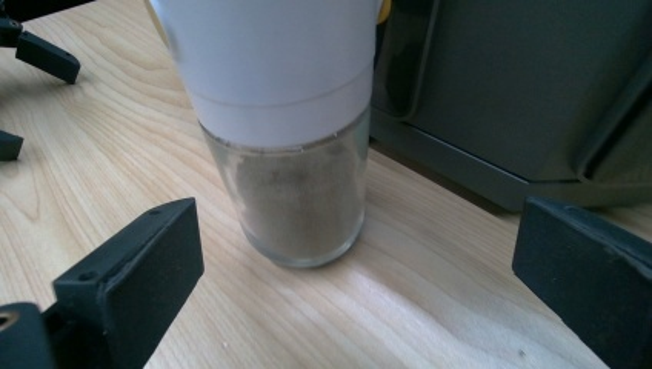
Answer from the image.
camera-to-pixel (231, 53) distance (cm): 7.0
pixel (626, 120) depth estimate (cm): 9.9
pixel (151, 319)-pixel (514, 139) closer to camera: pixel (151, 319)
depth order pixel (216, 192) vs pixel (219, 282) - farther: pixel (216, 192)
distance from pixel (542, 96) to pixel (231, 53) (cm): 9.7
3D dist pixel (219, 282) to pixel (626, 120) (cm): 15.2
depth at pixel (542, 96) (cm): 10.7
